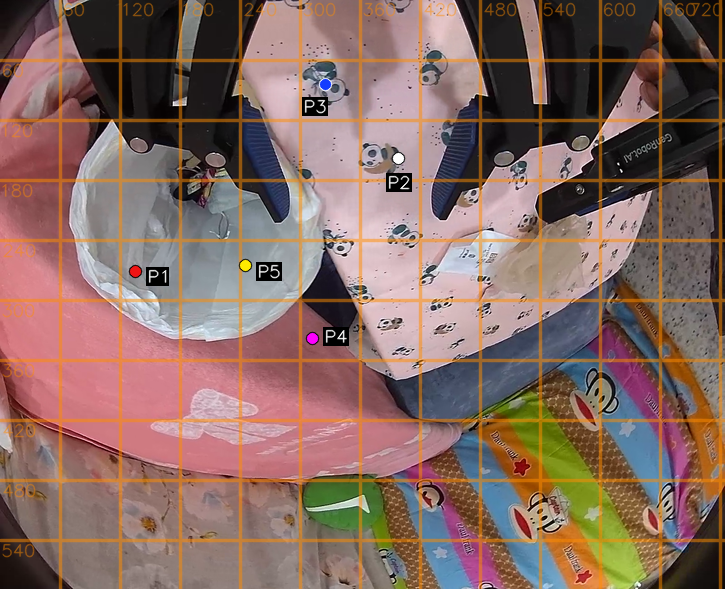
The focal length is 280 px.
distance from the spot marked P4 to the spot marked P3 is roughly forty-six centimetres
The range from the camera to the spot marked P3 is seventeen centimetres.
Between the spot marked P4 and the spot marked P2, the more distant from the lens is the spot marked P4.
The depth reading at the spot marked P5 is thirty-six centimetres.
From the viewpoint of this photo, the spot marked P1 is twenty-five centimetres away.
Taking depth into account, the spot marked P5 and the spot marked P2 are twenty-five centimetres apart.
